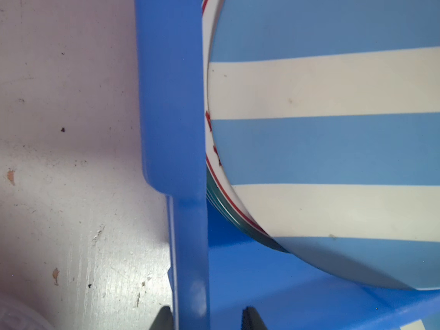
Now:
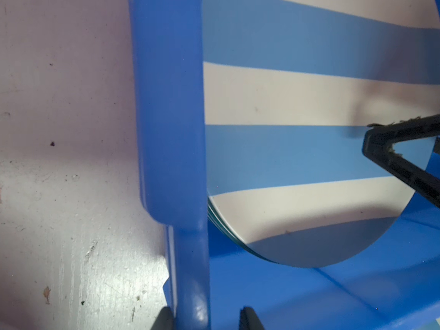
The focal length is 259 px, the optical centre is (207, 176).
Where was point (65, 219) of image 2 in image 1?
[74, 203]
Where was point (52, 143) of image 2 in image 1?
[63, 129]
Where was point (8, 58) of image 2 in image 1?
[23, 47]
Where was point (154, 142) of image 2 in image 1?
[154, 114]
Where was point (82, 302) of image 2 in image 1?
[89, 285]
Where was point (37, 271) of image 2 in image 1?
[47, 252]
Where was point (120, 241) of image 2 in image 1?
[126, 226]
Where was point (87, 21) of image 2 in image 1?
[97, 12]
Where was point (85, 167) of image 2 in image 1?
[94, 153]
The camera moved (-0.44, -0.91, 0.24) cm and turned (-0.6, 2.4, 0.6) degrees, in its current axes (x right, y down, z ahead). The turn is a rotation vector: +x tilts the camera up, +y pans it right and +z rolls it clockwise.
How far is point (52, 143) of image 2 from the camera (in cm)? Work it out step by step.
Same point in image 1: (63, 129)
Lens distortion: small
Corrected for the turn = (63, 129) rotated by (0.6, -2.4, -0.6) degrees = (48, 127)
Parallax in y = 127 - 143 = -16 px
Pixels from centre = 127 - 176 = -49 px
Depth = (focal length * move down - pixels from centre * move ahead) / parallax = (259 * (-0.91) - (-49) * 0.24) / (-16) = (-235.69 - (-11.76)) / (-16) = -223.93 / (-16) = 14.0 cm
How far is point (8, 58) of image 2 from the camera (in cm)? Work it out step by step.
Same point in image 1: (23, 47)
Lens distortion: small, but non-square pixels can throw off triangulation
Depth by eye ≈ 13.6 cm
